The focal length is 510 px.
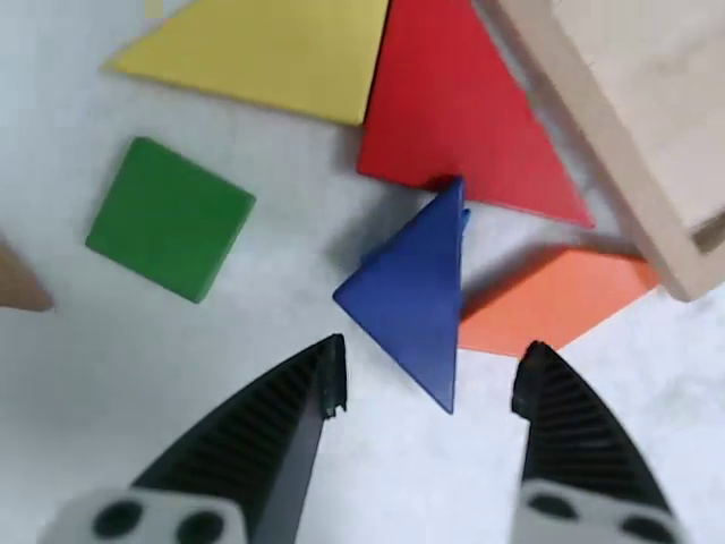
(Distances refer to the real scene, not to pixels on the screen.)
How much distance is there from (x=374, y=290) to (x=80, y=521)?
0.085 meters

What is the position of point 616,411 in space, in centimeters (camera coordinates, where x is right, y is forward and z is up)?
(7.7, 16.3, -4.4)

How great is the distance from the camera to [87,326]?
15.4 centimetres

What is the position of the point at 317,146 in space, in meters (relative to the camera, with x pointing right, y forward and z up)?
(-0.016, 0.144, 0.035)

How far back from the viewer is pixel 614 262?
0.147 meters

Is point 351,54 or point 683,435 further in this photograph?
point 683,435

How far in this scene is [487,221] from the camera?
15.0cm

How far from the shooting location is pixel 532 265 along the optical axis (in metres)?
0.150

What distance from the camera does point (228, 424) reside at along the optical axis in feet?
0.306

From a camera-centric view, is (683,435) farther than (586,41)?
Yes

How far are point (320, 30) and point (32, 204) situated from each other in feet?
0.310

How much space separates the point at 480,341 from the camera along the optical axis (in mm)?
150

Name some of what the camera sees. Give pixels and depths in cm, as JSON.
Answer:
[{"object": "red triangle", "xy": [453, 126], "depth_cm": 14.0}, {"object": "blue triangle", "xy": [414, 295], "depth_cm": 13.9}]

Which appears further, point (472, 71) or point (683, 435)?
point (683, 435)

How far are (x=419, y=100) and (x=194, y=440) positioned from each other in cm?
10.0

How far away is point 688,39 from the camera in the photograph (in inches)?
5.43

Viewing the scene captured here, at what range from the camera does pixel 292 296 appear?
15.3 centimetres

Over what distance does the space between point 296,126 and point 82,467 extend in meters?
0.128
